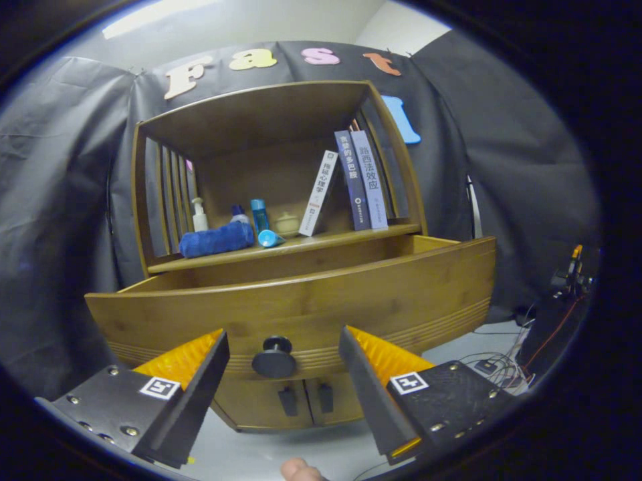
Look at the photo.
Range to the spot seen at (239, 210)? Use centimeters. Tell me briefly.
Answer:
Its depth is about 63.6 cm.
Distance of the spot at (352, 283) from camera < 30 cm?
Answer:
yep
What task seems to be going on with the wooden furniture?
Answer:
The gripper seems to be opening or closing the wooden drawer by its knob.
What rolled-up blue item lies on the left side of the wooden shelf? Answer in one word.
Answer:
Towel
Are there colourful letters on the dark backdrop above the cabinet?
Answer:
Yes, there are colourful letters on the dark backdrop.
